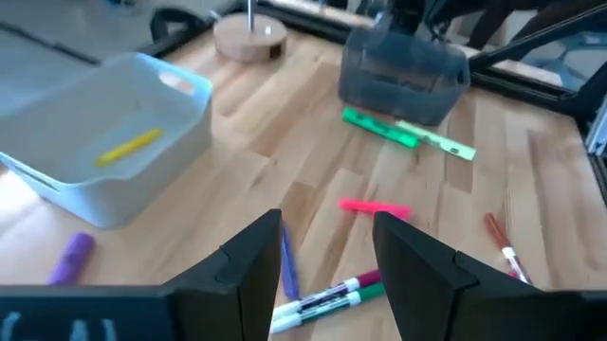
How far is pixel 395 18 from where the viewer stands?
1.885 ft

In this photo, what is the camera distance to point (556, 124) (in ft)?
1.814

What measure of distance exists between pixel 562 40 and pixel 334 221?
50.1 centimetres

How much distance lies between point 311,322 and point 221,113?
1.040ft

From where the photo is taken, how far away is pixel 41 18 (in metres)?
2.232

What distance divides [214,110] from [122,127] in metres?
0.125

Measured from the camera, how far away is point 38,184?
283mm

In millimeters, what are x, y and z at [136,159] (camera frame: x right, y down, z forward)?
(-207, -17, 373)

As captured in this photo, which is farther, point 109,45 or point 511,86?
point 109,45

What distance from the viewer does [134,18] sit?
241.0 centimetres

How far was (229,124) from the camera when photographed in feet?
1.456

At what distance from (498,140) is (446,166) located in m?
0.133

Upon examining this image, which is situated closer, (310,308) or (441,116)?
(310,308)

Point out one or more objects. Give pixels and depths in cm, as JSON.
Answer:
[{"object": "dark grey bin", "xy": [403, 70], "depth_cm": 60.1}]

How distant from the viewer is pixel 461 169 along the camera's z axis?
17.32 inches

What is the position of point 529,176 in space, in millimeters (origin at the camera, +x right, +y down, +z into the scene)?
(331, 5, 449)

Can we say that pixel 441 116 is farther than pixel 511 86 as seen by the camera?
No

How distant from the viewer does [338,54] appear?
24.78 inches
